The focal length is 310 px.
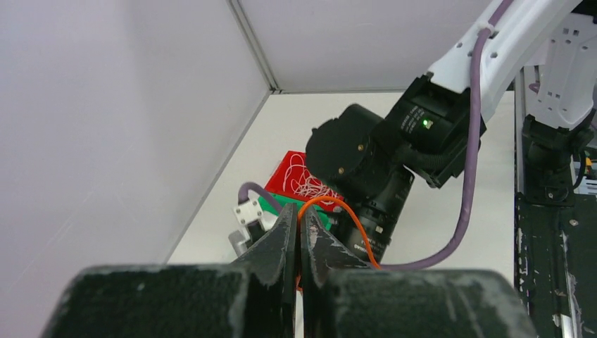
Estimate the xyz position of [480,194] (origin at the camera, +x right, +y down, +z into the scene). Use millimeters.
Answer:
(345, 48, 589)

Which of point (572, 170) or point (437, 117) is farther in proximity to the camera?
point (572, 170)

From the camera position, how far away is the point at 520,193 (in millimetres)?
563

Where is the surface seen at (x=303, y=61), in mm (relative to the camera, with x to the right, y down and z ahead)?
(0, -351, 982)

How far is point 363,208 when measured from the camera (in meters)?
0.269

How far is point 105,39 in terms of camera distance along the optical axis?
600mm

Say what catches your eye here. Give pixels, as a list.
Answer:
- single orange strand [360, 227]

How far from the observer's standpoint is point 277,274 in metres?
0.066

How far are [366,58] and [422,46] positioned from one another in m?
0.156

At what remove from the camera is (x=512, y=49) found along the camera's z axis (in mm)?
255

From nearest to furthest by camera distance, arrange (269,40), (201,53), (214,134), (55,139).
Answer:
(55,139)
(201,53)
(214,134)
(269,40)

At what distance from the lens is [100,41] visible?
592 mm

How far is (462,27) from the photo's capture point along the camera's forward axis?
0.737 metres

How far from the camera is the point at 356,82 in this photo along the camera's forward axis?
0.973 meters

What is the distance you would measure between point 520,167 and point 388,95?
1.235 feet

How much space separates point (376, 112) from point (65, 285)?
31.17 inches

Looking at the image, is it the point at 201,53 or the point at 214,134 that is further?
the point at 214,134

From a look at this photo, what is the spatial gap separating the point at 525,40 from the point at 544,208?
406 mm
